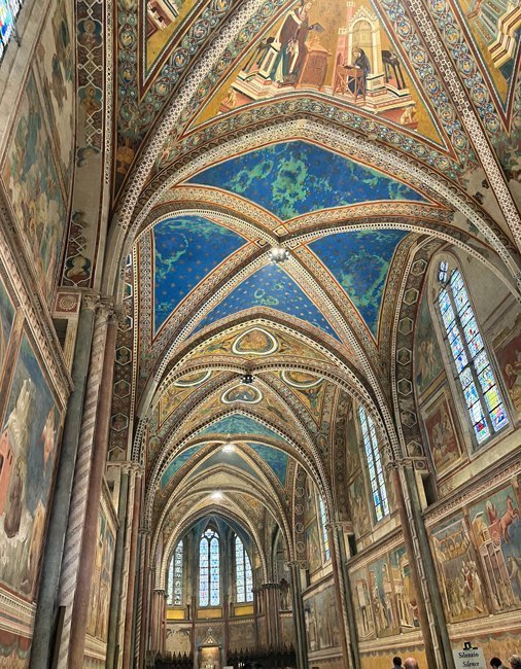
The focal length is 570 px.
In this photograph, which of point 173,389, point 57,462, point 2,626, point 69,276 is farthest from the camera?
point 173,389

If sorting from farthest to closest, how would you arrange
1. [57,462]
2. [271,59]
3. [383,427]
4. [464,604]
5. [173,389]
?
[173,389] → [383,427] → [464,604] → [271,59] → [57,462]

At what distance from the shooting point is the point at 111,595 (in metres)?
11.5

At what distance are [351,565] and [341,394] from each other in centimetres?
550

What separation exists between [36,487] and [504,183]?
8.47 metres

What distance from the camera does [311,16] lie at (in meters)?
8.91

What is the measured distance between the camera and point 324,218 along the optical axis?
41.3ft

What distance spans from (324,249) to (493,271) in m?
4.18

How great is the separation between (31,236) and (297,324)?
10323mm

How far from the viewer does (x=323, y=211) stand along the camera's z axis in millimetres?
12477

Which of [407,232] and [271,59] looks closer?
[271,59]

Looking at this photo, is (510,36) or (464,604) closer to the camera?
(510,36)

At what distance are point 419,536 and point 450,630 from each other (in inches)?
78.7

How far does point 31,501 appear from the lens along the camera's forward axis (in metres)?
5.24

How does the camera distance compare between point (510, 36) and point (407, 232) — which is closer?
point (510, 36)

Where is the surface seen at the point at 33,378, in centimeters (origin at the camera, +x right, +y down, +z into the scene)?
(-210, 40, 524)

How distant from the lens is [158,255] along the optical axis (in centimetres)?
1290

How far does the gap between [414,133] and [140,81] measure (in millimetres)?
4894

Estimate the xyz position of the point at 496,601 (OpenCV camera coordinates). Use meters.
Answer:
(4.39, 4.96, 10.53)

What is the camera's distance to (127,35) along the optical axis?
799cm

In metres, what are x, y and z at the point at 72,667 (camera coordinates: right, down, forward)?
(-1.83, 3.24, 5.52)

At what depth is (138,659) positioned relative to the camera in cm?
1508

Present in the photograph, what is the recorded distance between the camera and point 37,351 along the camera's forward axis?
5.38 meters
